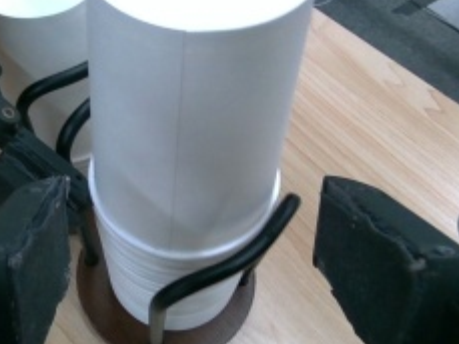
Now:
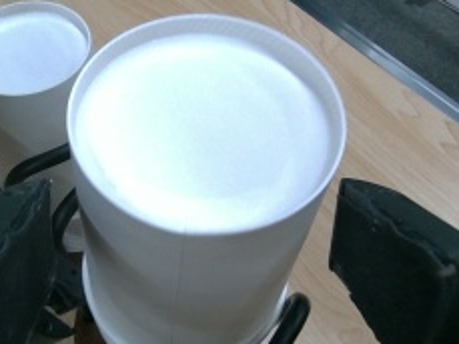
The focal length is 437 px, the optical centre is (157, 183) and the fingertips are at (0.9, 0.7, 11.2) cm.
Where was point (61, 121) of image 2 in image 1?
[65, 48]
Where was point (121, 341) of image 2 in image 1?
[122, 231]
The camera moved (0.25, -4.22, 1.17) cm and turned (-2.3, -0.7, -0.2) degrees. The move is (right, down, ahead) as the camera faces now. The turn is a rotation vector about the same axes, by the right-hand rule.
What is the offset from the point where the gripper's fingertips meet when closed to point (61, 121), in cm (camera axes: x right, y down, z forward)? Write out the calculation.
Same point in image 1: (65, 48)
Lens distortion: small
With the camera's turn undone = (65, 48) rotated by (2.3, 0.7, 0.2) degrees = (70, 29)
Parallax in y = 29 - 121 = -92 px
Pixels from centre = 29 - 183 = -154 px
Depth = (focal length * move down - pixels from centre * move ahead) / parallax = (437 * (-4.22) - (-154) * 1.17) / (-92) = (-1844.14 - (-180.18)) / (-92) = -1663.96 / (-92) = 18.1 cm
Right of the camera = (x - centre x) * depth / focal length = (61 - 157) * 18.1 / 437 = -4.0 cm
Down from the camera = (y - centre y) * depth / focal length = (121 - 183) * 18.1 / 437 = -2.6 cm
Offset = (right, down, depth) - fingertips = (-4.0, -2.6, 18.1) - (0.9, 0.7, 11.2) = (-4.9, -3.3, 6.9) cm
Would the fingertips close on that exact spot? no
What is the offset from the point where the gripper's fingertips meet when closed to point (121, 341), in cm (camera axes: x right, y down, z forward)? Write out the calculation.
Same point in image 1: (122, 231)
Lens distortion: small
With the camera's turn undone = (122, 231) rotated by (2.3, 0.7, 0.2) degrees = (127, 213)
Parallax in y = 213 - 341 = -128 px
Pixels from centre = 213 - 183 = 30 px
Depth = (focal length * move down - pixels from centre * move ahead) / parallax = (437 * (-4.22) - 30 * 1.17) / (-128) = (-1844.14 - 35.1) / (-128) = -1879.24 / (-128) = 14.7 cm
Right of the camera = (x - centre x) * depth / focal length = (121 - 157) * 14.7 / 437 = -1.2 cm
Down from the camera = (y - centre y) * depth / focal length = (341 - 183) * 14.7 / 437 = 5.3 cm
Offset = (right, down, depth) - fingertips = (-1.2, 5.3, 14.7) - (0.9, 0.7, 11.2) = (-2.1, 4.6, 3.5) cm
Would the fingertips close on that exact spot? no
